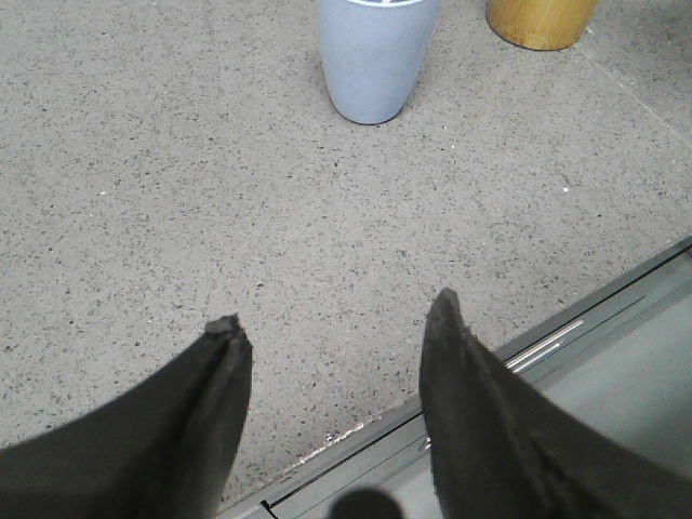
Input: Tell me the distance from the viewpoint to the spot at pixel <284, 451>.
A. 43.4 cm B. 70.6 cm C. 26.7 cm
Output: C. 26.7 cm
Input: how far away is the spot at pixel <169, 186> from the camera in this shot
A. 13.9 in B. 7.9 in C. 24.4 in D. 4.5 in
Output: A. 13.9 in
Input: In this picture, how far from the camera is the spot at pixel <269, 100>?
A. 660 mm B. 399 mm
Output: B. 399 mm
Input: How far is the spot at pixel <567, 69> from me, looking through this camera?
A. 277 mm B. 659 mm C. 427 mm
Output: C. 427 mm
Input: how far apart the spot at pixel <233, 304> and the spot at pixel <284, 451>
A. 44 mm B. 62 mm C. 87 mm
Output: C. 87 mm
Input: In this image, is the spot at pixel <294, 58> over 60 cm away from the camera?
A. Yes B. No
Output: B. No
